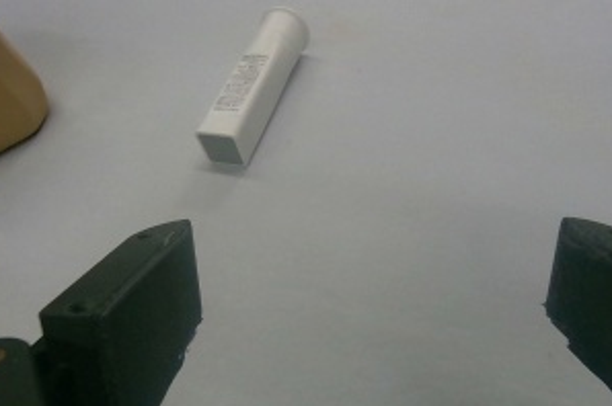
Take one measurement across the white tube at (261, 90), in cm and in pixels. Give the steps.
True size ≈ 2.5 cm
Edge pixels: (231, 75), (281, 100)
Size in pixels = √((281 − 231)² + (100 − 75)²) = 56 px
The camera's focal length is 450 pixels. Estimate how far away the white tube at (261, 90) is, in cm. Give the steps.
Distance from the camera = focal length × true size ÷ size in pixels = 450 × 2.5 ÷ 56 = 20.1 cm
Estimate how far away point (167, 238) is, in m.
0.088
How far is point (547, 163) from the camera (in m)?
0.186
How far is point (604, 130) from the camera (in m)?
0.193
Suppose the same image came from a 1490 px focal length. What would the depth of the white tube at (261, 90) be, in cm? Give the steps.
Distance from the camera = focal length × true size ÷ size in pixels = 1490 × 2.5 ÷ 56 = 66.5 cm
